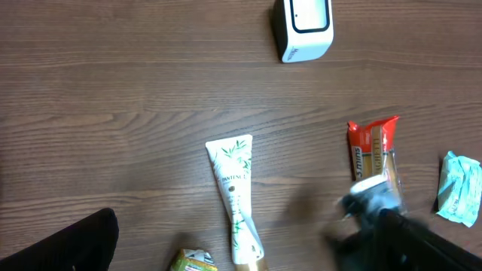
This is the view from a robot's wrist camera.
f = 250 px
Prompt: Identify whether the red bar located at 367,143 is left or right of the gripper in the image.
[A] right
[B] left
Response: [A] right

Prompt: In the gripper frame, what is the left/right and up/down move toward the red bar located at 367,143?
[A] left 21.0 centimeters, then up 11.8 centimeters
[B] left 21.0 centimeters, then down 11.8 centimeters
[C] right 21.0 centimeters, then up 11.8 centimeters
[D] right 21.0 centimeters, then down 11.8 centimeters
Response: [D] right 21.0 centimeters, then down 11.8 centimeters

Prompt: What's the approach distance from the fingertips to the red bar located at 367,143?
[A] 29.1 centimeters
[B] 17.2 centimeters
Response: [A] 29.1 centimeters

